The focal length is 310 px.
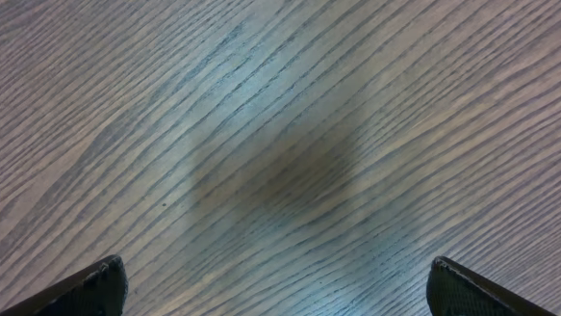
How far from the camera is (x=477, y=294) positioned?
0.07 meters

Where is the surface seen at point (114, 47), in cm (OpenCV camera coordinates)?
(-10.5, -7.0, 19.5)

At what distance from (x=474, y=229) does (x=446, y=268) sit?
153 mm

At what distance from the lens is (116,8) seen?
0.19 metres

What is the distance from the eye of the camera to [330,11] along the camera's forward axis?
19.4 centimetres

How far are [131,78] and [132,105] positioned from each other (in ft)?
0.06

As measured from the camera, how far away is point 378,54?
0.20m

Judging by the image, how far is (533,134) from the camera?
20.5cm

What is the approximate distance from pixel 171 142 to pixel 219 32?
0.250 ft

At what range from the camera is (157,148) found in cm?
20.2

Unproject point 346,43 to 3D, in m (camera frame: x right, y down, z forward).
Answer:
(0.042, -0.072, 0.196)

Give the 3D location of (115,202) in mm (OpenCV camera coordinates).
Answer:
(-110, 30, 206)

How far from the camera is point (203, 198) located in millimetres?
206

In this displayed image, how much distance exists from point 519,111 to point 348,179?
0.389ft

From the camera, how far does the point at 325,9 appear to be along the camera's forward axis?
0.19m

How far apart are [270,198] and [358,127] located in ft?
0.24

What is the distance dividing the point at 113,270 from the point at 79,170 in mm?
146

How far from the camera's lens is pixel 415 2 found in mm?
194
